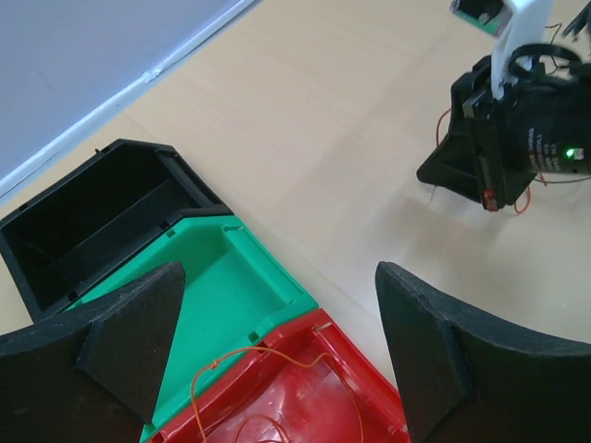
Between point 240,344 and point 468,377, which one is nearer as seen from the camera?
point 468,377

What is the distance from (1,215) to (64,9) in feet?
0.801

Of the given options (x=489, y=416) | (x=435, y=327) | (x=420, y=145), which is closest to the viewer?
(x=489, y=416)

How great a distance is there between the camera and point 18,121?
44.0 centimetres

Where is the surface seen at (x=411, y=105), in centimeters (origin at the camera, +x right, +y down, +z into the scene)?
(13.4, -13.4, 43.9)

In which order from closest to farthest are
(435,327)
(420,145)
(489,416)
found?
(489,416)
(435,327)
(420,145)

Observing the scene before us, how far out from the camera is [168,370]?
1.090 feet

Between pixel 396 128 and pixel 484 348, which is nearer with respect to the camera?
pixel 484 348

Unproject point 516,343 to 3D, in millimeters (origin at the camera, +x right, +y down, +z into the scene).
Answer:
(40, 22, 68)

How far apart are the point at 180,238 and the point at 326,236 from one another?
0.140 metres

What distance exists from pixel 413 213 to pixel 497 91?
158 millimetres

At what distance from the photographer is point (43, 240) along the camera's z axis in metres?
0.370

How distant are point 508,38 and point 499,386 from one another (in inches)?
8.93

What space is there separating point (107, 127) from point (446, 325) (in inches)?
19.75

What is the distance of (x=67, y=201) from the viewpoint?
363mm

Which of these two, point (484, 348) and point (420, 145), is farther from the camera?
point (420, 145)

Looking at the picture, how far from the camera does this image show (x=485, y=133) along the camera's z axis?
0.246 metres

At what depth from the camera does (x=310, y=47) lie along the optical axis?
0.503 metres

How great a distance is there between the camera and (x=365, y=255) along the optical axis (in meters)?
0.364

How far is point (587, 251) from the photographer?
0.342 m

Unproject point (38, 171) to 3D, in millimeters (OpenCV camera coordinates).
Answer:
(-317, -62, 464)

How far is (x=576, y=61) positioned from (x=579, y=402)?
24.4cm

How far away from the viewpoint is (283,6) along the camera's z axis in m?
0.548
